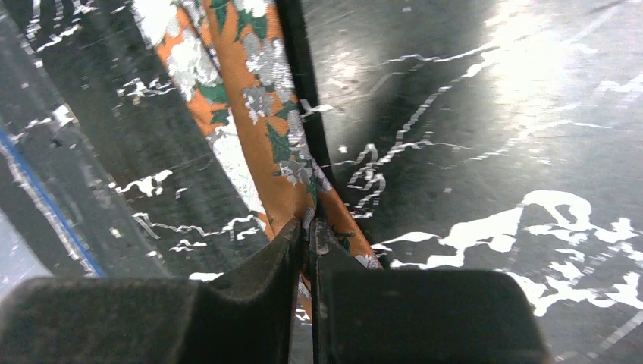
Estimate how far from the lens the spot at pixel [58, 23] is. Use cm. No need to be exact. It's about 15 centimetres away.
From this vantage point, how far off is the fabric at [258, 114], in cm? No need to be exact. Estimated at 13 centimetres.
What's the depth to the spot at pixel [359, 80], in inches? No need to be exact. Close to 5 inches.
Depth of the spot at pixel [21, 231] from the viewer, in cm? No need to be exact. About 24 centimetres.
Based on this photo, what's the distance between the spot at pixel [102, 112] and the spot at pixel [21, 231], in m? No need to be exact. approx 0.15 metres
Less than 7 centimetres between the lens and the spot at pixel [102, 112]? No.
